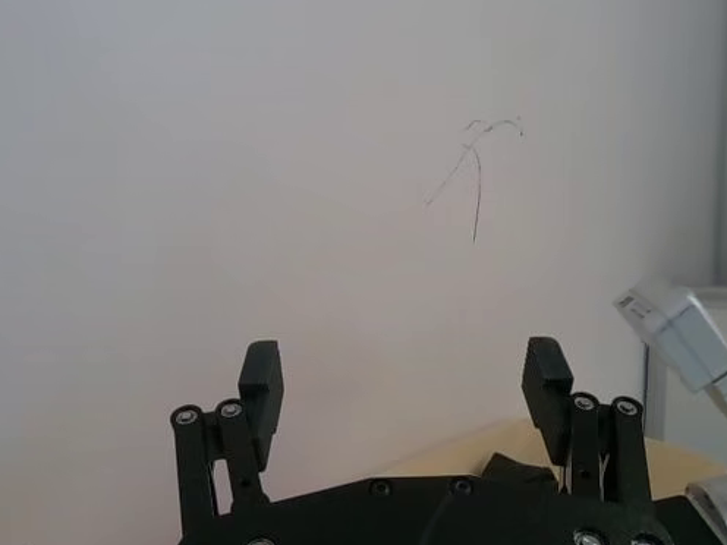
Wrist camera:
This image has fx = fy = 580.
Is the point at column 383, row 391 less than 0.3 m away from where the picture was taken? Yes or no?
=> no
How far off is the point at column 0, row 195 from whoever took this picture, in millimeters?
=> 389 mm
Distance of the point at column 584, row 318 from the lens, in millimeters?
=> 813 mm
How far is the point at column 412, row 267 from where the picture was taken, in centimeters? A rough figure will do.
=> 61 cm
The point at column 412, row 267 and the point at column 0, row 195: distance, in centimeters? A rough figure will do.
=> 37 cm
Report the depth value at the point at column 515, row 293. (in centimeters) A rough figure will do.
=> 72 cm
